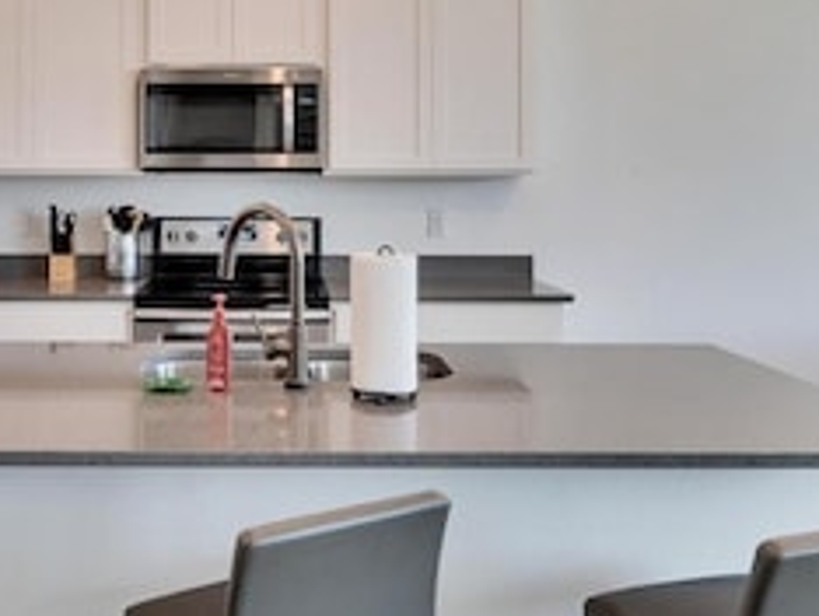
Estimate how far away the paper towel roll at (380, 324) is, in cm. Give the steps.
Edges: (383, 246), (384, 403)
True size ≈ 29.5 cm
Size in pixels = √((384 - 383)² + (403 - 246)²) = 157 px
Focal length ≈ 1070 px
Distance from the camera = focal length · true size / size in pixels = 1070 · 29.5 / 157 = 201.1 cm
